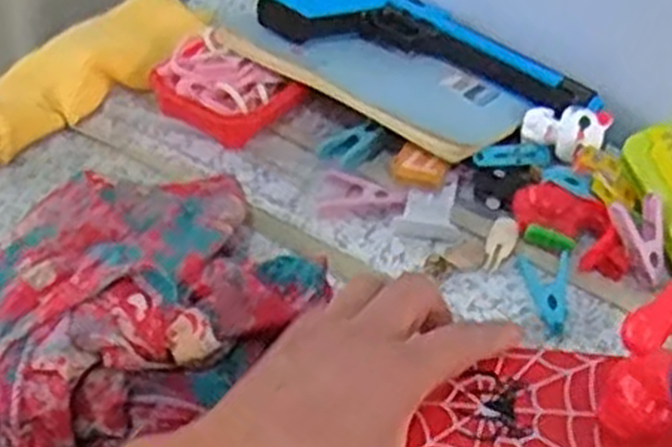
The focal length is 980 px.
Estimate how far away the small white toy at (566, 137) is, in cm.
62.0
